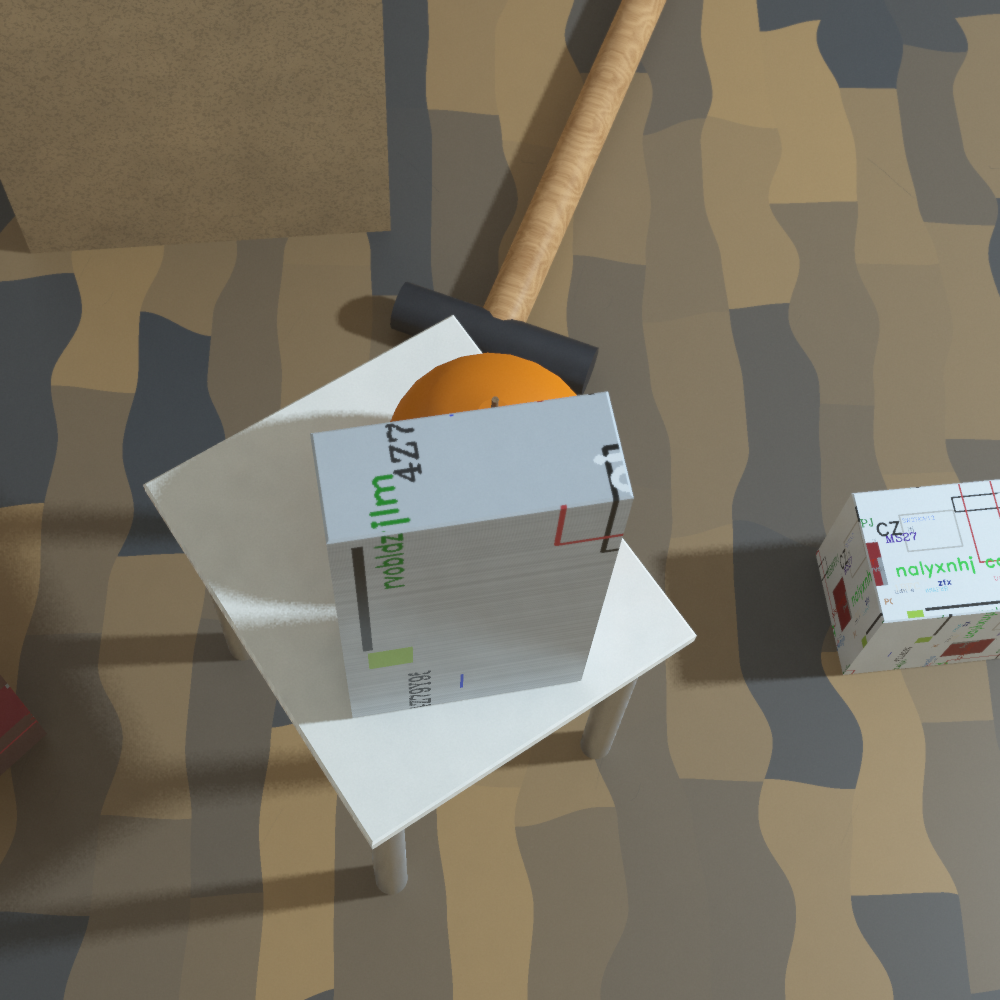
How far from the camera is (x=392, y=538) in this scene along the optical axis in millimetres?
425

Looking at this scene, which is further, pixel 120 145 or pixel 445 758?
pixel 120 145

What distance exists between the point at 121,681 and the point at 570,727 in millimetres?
221

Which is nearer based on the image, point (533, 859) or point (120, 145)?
point (533, 859)

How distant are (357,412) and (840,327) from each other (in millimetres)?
344

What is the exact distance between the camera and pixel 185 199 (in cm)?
82.3

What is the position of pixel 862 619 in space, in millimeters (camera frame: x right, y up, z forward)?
(172, -57, 728)

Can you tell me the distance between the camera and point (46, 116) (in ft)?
2.464

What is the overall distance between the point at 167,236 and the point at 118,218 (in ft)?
0.100

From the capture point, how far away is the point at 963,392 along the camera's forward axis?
2.755 ft

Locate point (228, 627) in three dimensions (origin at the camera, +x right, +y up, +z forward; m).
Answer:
(-0.127, -0.060, 0.716)

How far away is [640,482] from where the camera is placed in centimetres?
80.8

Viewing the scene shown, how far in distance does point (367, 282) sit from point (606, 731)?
0.299 m

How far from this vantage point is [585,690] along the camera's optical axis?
57.7 cm

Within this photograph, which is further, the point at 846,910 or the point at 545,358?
the point at 545,358

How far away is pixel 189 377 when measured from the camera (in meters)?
0.823

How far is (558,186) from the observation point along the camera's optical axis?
85.5 centimetres

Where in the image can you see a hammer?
[546,221]
